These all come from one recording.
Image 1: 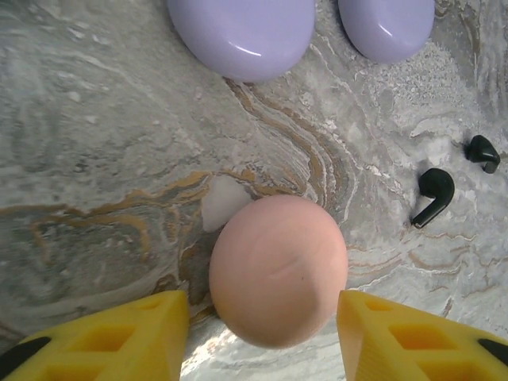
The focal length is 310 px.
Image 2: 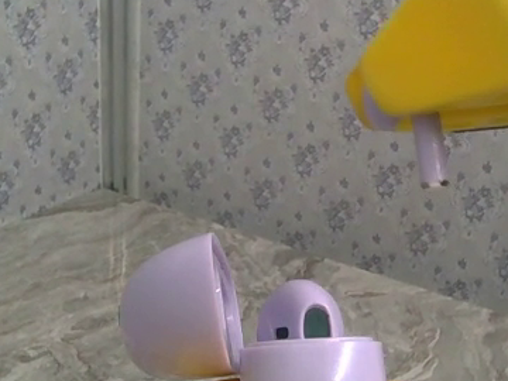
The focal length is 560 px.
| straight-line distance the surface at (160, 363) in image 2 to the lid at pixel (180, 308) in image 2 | 1.1 centimetres |
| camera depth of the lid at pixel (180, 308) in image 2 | 8.1 centimetres |
